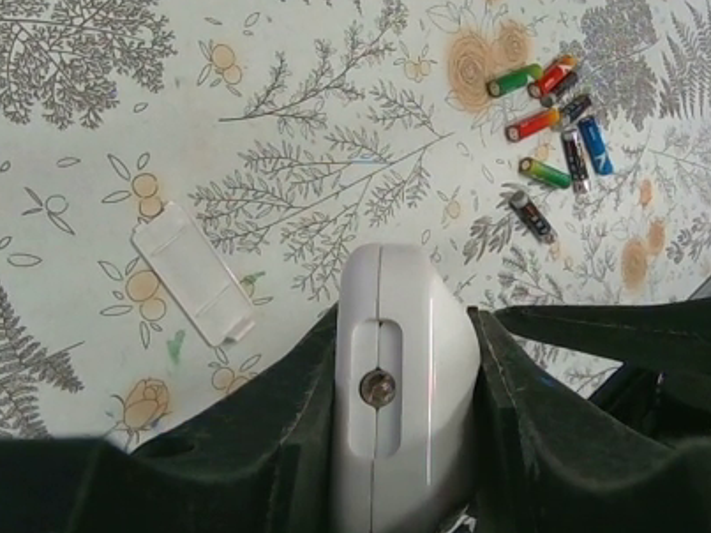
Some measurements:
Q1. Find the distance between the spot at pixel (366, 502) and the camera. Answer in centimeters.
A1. 9.4cm

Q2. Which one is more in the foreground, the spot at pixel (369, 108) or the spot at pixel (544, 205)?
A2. The spot at pixel (369, 108)

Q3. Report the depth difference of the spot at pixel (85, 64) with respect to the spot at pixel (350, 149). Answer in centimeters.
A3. -7.7cm

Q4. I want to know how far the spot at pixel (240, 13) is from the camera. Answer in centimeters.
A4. 28.1cm

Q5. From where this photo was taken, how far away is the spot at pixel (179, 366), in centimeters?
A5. 27.4cm

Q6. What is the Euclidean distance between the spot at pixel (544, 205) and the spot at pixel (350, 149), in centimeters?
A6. 15.8cm

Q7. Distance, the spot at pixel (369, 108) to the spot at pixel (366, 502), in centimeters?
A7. 25.6cm

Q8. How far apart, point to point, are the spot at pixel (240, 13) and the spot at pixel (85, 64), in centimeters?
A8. 6.8cm

